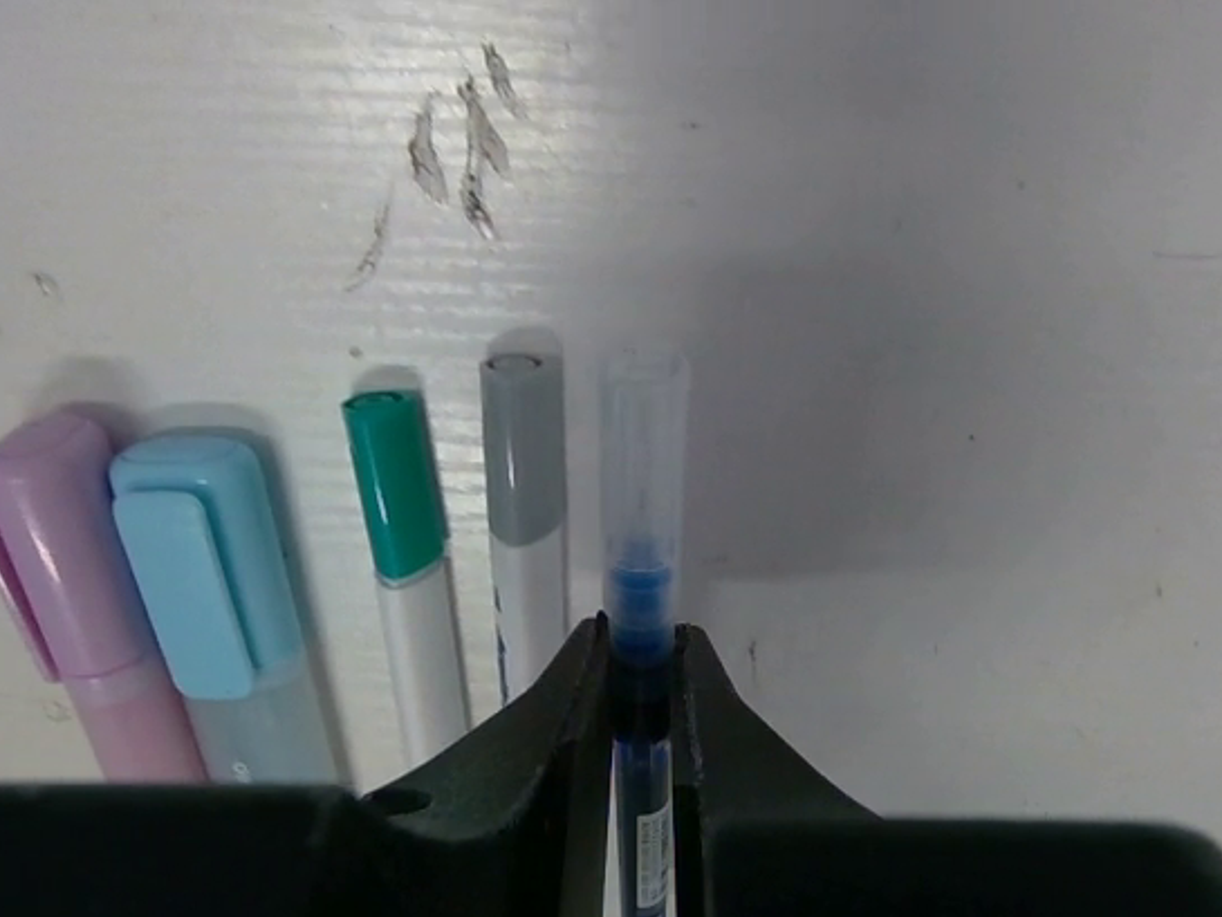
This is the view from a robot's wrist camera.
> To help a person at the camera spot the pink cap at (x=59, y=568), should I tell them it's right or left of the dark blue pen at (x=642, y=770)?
Left.
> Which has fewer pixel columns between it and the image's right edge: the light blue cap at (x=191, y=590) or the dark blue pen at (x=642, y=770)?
The dark blue pen.
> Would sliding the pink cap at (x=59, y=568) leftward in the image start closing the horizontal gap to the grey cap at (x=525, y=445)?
No.
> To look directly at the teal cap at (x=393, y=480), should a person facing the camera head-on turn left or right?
Right.
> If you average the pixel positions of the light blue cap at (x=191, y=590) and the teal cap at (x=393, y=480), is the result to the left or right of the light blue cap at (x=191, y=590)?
Right.
